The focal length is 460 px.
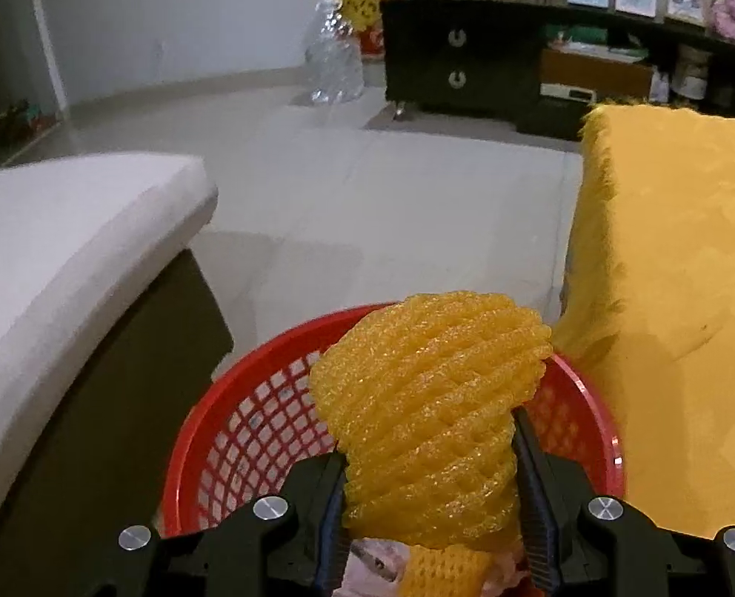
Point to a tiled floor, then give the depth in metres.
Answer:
(358, 175), 1.242 metres

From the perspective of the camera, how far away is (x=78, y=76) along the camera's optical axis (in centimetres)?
252.0

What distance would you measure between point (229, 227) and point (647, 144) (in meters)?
0.980

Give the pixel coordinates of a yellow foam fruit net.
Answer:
[433, 404]

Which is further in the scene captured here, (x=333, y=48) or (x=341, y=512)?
(x=333, y=48)

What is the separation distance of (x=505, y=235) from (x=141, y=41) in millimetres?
2478

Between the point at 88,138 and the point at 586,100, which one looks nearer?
the point at 586,100

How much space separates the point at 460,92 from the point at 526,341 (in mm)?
1418

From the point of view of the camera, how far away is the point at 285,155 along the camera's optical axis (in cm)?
141.5

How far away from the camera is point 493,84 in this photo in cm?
128.8

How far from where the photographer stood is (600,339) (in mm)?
247

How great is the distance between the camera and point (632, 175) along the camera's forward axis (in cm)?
36.6

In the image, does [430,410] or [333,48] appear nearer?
[430,410]

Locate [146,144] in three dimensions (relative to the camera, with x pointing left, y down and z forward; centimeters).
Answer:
(100.1, -67.9, 179.0)

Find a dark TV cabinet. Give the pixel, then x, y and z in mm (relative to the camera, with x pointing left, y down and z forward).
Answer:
[507,56], at (-403, -745, 1212)

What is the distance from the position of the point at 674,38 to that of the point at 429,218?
93.5 cm

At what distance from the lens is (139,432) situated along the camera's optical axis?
45.6cm

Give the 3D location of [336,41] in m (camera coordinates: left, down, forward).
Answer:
(0.151, -1.004, 1.601)

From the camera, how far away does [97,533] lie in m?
0.386

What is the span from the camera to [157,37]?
2.113 meters

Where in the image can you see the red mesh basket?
[210, 449]
